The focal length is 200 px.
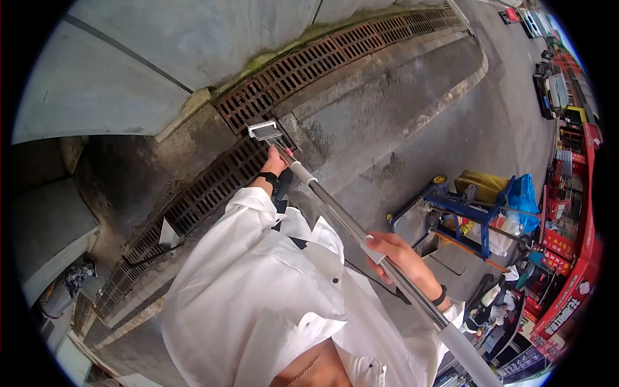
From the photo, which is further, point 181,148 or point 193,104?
point 181,148

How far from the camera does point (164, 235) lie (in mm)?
1531

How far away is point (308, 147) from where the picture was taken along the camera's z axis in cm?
157.6

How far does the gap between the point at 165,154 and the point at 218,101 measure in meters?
0.645

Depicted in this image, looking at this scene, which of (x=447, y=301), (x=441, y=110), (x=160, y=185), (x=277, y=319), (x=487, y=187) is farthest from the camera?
(x=441, y=110)

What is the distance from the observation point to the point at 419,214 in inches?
72.10

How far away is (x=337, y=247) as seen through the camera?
23.56 inches

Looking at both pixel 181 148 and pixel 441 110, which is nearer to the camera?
pixel 181 148

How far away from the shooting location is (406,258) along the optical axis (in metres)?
0.279

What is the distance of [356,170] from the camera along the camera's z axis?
5.634 ft

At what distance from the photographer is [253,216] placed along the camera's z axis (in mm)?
421

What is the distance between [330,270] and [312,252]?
5.8 centimetres

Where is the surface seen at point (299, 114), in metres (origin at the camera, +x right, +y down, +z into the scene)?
(-0.064, -0.637, 1.504)

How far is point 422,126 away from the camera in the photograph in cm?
173.5

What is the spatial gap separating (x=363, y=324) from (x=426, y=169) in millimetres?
2055

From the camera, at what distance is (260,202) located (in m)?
0.447

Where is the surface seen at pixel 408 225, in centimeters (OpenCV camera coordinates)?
(105.2, 33.2, 185.0)

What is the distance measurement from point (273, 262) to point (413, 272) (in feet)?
0.753

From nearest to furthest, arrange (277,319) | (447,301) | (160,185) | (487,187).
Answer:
(277,319) < (447,301) < (487,187) < (160,185)

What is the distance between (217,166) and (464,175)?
8.070 feet

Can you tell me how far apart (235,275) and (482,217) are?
165.4 cm

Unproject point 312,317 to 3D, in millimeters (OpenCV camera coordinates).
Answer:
(5, 130, 176)

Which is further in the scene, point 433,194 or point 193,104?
point 433,194
